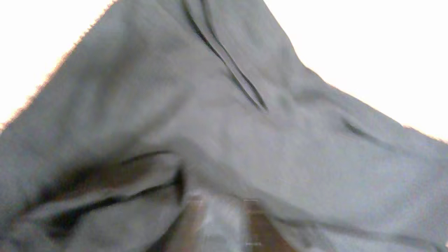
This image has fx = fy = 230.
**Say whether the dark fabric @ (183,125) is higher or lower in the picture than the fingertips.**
higher

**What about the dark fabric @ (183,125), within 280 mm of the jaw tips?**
yes

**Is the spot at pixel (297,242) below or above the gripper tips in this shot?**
below

